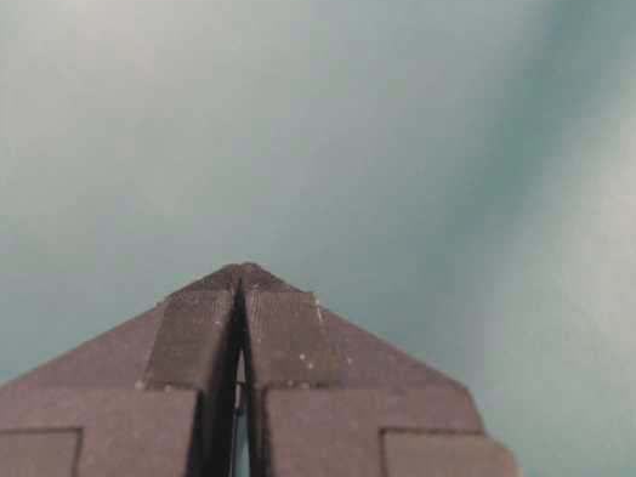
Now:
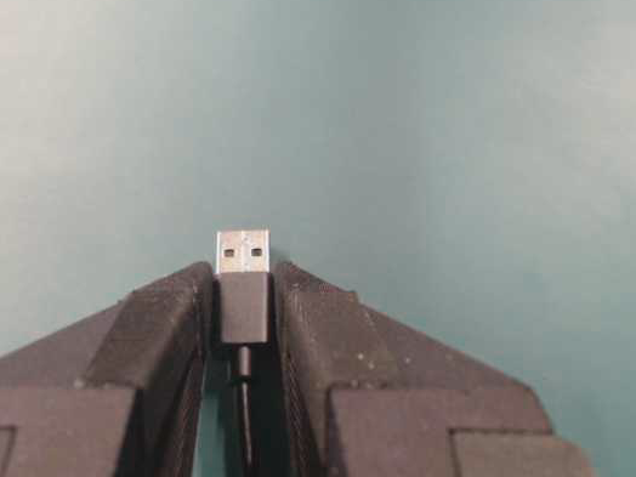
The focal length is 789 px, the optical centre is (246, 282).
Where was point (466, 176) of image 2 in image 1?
[550, 398]
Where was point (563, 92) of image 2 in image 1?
out of view
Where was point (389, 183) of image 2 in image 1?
[487, 376]
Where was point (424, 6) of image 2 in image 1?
[572, 237]
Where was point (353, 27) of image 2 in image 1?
[509, 229]
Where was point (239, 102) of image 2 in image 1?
[394, 251]
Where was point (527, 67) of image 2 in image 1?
[634, 329]
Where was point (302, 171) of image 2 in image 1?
[423, 334]
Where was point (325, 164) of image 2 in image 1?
[443, 336]
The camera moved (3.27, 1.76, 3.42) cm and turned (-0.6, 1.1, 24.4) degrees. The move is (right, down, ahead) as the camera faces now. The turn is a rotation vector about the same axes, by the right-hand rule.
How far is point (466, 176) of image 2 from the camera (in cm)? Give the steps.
In image 1: (550, 398)
Lens distortion: small
With the camera's turn undone = (550, 398) rotated by (0.6, -1.1, -24.4) degrees = (552, 257)
Shift in x = 552 - 466 = 86 px
Pixels from centre = 552 - 246 = 306 px
Depth = (focal length * move right - pixels from centre * move ahead) / shift = (789 * 3.27 - 306 * 3.42) / 86 = (2580.03 - 1046.52) / 86 = 1533.51 / 86 = 17.8 cm
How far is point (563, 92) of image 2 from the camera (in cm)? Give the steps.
In image 1: out of view, so can't triangulate
Depth by eye: about 18.5 cm
